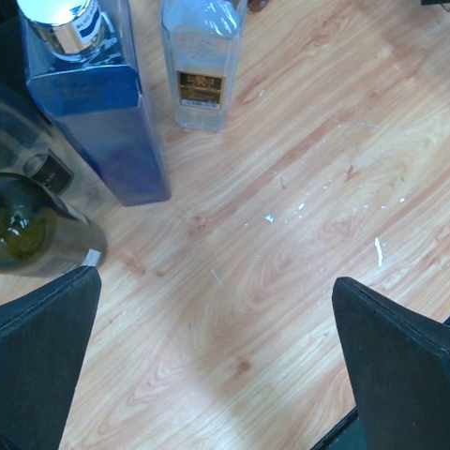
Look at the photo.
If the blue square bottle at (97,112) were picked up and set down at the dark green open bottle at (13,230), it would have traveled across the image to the left.
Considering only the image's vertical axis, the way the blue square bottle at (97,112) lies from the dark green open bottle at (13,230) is up.
